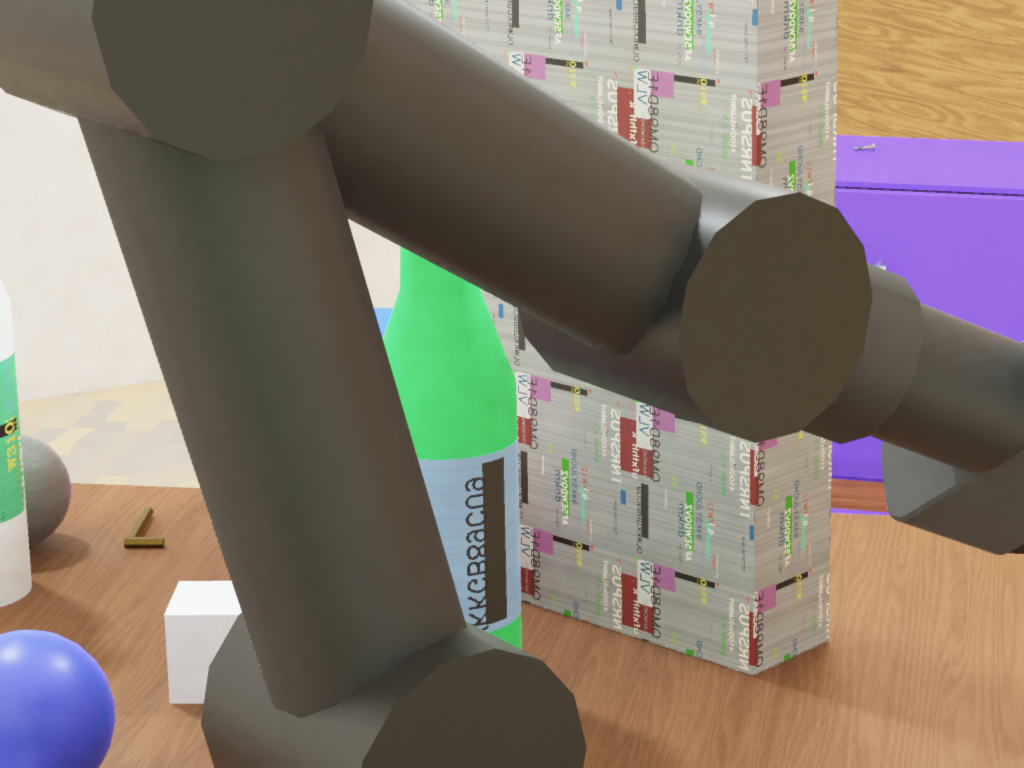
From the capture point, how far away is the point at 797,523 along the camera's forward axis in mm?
1133

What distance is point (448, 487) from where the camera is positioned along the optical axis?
3.460ft

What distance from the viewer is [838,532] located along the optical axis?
4.277ft

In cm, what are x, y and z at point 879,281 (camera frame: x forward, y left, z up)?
(83.5, -11.5, 3.2)

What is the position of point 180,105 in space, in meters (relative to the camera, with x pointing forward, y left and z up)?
(0.620, 0.077, 0.065)

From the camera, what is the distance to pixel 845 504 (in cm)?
293.0

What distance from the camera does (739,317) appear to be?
0.78 metres

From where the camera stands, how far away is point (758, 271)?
782mm

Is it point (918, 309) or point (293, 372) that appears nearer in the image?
point (293, 372)

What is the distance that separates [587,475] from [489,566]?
0.12 metres

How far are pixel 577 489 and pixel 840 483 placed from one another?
1.78 m

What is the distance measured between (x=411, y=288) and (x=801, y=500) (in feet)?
0.66

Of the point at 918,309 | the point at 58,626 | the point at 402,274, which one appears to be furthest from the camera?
the point at 58,626

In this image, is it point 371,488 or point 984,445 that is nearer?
point 371,488

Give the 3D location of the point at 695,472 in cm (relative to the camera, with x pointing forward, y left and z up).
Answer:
(112.7, -7.8, -3.7)

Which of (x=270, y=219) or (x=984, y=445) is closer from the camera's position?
(x=270, y=219)

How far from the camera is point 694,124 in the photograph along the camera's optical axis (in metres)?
1.09

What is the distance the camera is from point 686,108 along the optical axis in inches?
42.80

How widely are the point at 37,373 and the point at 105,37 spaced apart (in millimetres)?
4233

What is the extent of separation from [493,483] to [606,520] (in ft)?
0.40

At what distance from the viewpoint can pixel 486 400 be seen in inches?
41.37

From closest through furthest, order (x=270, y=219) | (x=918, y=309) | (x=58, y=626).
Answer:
(x=270, y=219) → (x=918, y=309) → (x=58, y=626)

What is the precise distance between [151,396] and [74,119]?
511 millimetres
